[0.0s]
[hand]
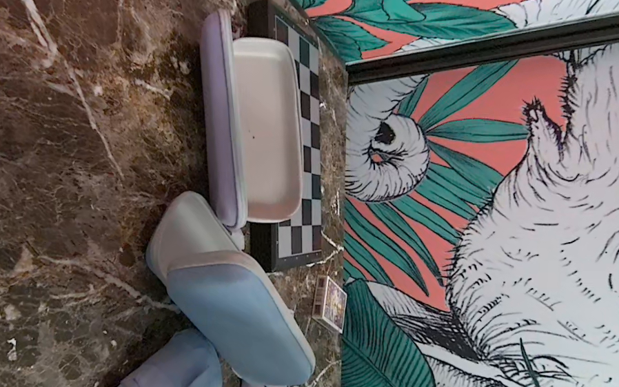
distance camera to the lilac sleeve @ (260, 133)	50.2cm
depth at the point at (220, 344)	37.6cm
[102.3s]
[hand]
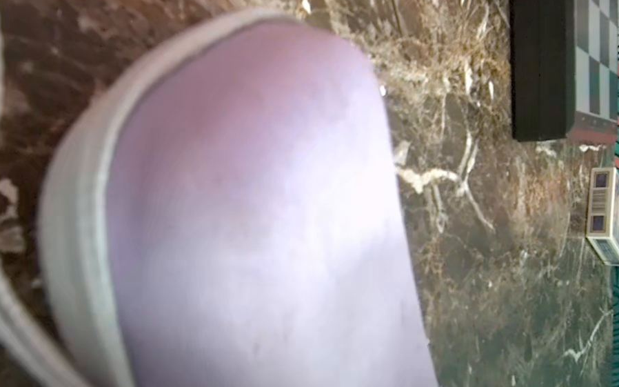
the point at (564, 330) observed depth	37.6cm
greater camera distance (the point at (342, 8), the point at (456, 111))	the point at (456, 111)
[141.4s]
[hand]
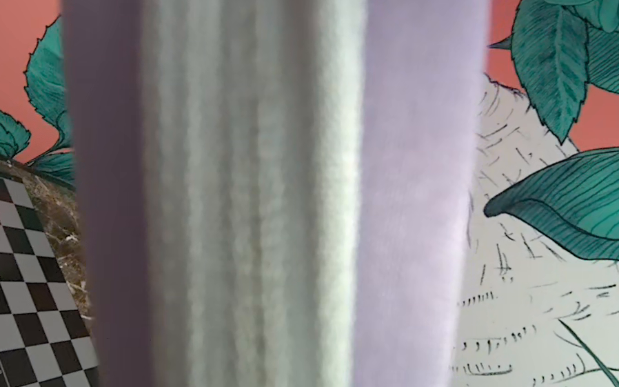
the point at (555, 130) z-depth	71.4cm
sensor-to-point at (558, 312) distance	64.8cm
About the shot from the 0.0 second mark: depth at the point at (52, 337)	28.1cm
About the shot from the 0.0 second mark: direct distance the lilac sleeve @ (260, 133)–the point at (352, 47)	43.2cm
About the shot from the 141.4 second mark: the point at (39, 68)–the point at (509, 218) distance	66.0cm
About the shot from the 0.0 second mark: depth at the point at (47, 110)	28.8cm
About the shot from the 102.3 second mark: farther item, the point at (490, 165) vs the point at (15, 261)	the point at (490, 165)
